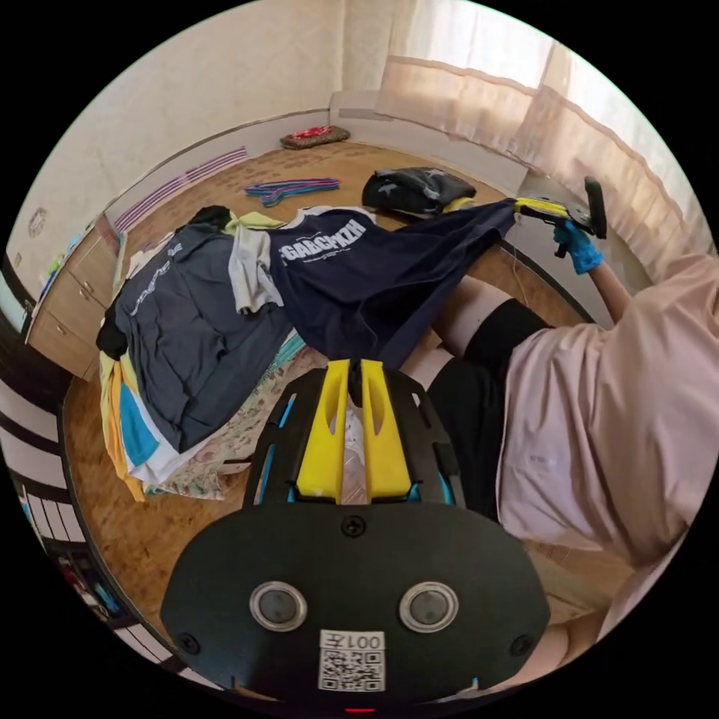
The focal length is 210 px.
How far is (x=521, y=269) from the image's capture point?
145.3cm

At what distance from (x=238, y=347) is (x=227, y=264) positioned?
0.822 feet

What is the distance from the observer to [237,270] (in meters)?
0.386

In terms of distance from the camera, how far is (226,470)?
26.97 inches

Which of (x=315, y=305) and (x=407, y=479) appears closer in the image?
(x=407, y=479)

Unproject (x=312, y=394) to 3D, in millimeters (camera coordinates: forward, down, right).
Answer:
(95, 14, -23)

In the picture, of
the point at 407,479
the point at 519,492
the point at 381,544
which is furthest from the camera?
the point at 519,492

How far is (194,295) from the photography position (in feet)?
1.374

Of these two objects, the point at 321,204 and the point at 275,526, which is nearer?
the point at 275,526

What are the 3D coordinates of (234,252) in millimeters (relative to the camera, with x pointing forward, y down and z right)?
(395, -259, -299)

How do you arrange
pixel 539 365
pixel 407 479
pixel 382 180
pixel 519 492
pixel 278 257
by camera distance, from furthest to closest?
1. pixel 382 180
2. pixel 278 257
3. pixel 539 365
4. pixel 519 492
5. pixel 407 479

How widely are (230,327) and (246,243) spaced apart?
0.200 m

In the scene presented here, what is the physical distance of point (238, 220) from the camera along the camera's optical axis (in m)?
0.536

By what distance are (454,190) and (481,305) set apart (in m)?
0.434

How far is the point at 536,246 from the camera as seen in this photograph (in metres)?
1.249

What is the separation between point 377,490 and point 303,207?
957 mm

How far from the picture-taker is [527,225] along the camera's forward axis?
3.824 feet

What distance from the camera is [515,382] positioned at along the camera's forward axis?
278mm

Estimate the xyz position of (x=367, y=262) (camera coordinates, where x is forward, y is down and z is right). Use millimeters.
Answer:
(506, -262, 12)

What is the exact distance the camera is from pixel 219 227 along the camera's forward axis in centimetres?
50.3

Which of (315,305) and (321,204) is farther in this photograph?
(321,204)

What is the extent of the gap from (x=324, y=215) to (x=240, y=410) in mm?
663

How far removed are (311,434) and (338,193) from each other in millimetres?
1043
